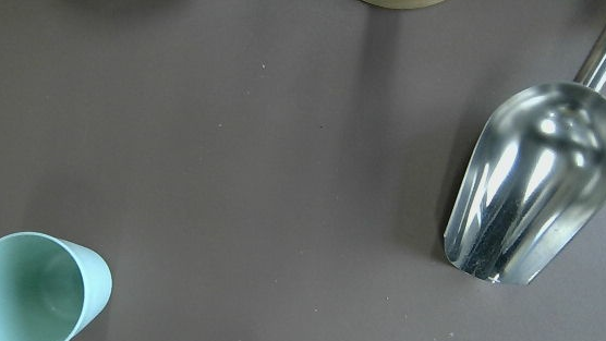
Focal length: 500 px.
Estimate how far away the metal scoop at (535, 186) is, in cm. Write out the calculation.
True span ≈ 16.0 cm
Edges: (499, 282), (581, 67)
Span in the image = √((581 − 499)² + (282 − 67)²) = 230 px
Distance from the camera = focal length × true span / span in the image = 500 × 16.0 / 230 = 34.8 cm
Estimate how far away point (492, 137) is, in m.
0.34
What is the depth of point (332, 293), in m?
0.38
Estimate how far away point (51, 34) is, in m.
0.39
